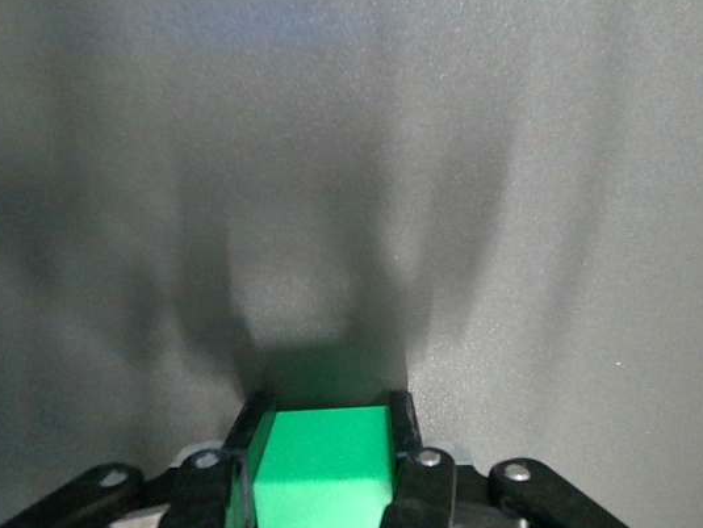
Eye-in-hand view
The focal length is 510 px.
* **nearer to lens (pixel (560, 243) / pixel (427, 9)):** pixel (427, 9)
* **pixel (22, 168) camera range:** 0.132 metres
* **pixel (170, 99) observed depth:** 0.126 metres
